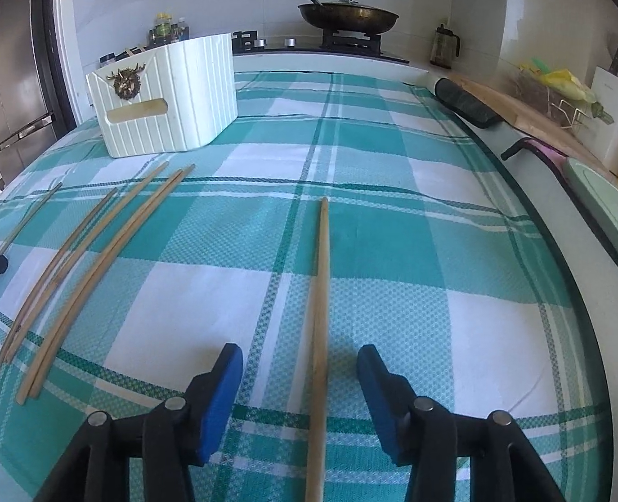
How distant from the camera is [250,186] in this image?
0.215 meters

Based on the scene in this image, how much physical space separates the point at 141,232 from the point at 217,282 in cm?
8.3

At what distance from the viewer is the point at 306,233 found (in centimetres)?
17.7

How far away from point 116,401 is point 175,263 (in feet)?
0.294

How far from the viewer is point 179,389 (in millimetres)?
104

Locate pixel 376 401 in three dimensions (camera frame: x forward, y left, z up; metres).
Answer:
(0.083, -0.024, -0.051)

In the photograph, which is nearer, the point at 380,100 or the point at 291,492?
the point at 291,492

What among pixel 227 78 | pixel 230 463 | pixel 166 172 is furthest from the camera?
pixel 227 78

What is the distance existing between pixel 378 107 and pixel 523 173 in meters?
0.255

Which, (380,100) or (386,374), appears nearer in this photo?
(386,374)

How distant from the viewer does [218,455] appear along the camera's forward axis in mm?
85

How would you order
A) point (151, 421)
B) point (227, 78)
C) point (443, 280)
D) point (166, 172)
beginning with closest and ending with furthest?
point (151, 421) < point (443, 280) < point (166, 172) < point (227, 78)

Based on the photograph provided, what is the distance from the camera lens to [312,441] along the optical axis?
91 mm

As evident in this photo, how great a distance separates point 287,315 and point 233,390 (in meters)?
0.049

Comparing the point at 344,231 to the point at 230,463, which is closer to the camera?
the point at 230,463

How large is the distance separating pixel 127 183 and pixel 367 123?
29.2 cm

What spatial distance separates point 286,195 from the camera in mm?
206

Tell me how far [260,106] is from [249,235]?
0.953 ft

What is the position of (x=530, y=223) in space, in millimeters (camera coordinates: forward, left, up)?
(193, -204, 31)

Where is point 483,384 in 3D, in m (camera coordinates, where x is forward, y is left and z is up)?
(0.106, -0.089, -0.064)

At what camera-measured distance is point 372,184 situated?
8.66 inches

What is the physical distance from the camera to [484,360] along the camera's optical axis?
115 mm

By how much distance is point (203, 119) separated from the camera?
25.4 centimetres
